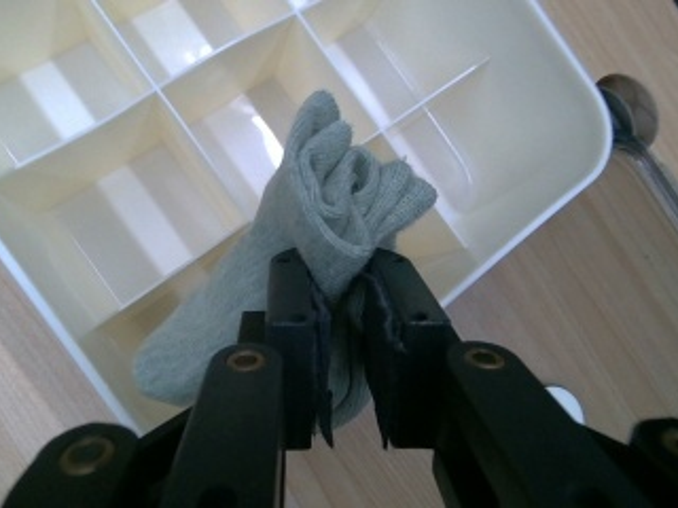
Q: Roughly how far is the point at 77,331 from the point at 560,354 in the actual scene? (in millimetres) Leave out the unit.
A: 229
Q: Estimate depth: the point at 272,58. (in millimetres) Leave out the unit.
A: 200
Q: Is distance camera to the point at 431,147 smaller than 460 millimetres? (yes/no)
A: Yes
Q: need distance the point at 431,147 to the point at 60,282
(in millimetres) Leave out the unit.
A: 182
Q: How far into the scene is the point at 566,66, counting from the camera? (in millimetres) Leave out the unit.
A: 181
